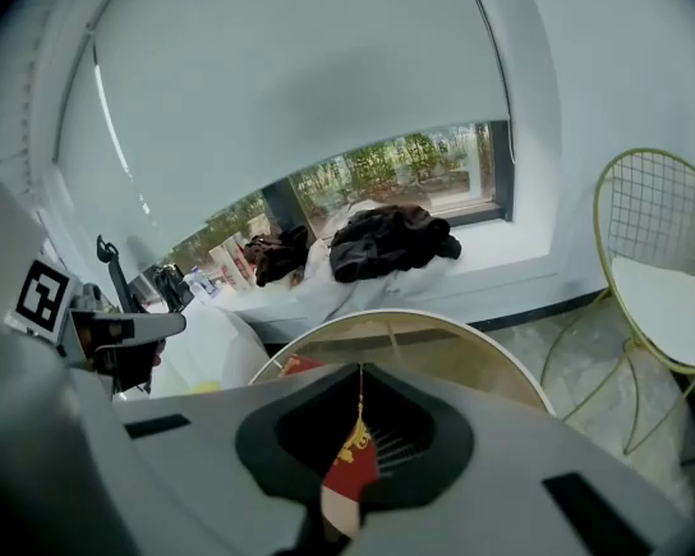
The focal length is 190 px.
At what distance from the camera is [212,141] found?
0.567 metres

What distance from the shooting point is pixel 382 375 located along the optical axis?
92mm

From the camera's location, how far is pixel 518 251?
0.487m

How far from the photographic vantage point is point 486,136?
21.80 inches

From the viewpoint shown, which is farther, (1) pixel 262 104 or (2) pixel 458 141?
(2) pixel 458 141

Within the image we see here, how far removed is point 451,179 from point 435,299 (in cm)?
66.6

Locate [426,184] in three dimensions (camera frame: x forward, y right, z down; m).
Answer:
(0.877, 0.397, -0.480)

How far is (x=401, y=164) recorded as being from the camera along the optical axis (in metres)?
0.834

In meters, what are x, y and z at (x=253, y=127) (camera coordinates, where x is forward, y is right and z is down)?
(0.529, -0.333, -0.510)

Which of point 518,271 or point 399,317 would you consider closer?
point 399,317

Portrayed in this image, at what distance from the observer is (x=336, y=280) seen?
597mm

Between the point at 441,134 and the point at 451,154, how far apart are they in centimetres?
10.7

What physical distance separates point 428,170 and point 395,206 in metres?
0.416

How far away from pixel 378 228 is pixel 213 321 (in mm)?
737

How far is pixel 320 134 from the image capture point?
52.6 centimetres

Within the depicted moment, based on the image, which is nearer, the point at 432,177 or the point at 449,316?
the point at 449,316

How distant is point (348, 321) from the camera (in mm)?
471

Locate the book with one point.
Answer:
(349, 472)
